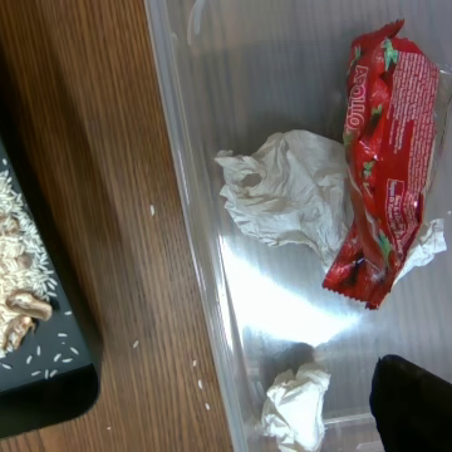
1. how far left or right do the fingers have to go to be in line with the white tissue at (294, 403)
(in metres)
Right: 0.07 m.
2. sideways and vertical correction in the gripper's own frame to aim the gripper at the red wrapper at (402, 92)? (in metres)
Right: 0.11 m, up: 0.04 m.
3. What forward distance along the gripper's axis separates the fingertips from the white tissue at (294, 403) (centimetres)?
About 10 cm.
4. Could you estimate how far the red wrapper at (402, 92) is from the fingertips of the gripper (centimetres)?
About 17 cm.
